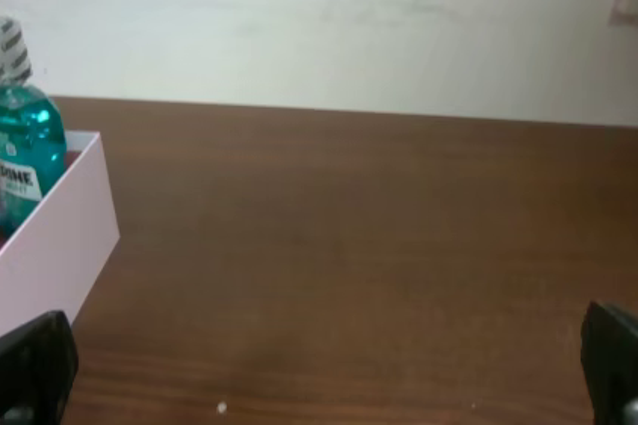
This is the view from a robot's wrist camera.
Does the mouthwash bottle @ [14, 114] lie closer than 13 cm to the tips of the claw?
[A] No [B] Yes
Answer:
A
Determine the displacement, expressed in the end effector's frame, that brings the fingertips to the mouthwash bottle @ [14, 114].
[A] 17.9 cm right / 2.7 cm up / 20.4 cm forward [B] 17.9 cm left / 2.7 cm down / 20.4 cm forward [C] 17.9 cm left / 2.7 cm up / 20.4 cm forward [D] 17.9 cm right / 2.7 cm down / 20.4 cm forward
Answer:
B
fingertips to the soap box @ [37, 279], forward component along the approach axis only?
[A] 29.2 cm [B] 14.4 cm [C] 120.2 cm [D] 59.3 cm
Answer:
B
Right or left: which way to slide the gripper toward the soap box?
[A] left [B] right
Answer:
A
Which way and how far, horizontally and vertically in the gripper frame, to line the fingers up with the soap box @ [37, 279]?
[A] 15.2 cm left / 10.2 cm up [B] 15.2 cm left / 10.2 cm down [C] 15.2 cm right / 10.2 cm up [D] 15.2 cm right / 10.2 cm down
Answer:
B
